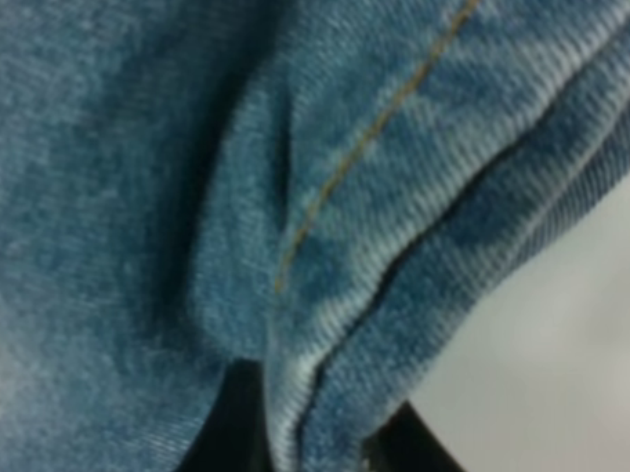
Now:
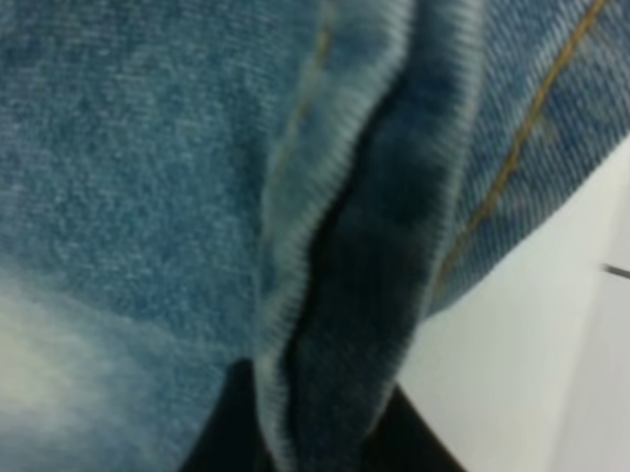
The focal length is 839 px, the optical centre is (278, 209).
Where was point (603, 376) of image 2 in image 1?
out of view
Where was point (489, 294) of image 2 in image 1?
out of view
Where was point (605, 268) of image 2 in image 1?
out of view
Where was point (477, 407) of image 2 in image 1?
out of view
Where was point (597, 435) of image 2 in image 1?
out of view
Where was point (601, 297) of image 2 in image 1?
out of view
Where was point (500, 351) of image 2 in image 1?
out of view
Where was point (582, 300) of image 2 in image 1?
out of view
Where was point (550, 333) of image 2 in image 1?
out of view
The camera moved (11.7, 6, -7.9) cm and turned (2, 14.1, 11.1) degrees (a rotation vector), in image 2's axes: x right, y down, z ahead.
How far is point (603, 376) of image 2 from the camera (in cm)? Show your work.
In image 1: out of view, so can't triangulate
Depth ≈ 47.4 cm
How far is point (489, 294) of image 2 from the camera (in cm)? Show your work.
In image 1: out of view, so can't triangulate
Depth ≈ 42.7 cm
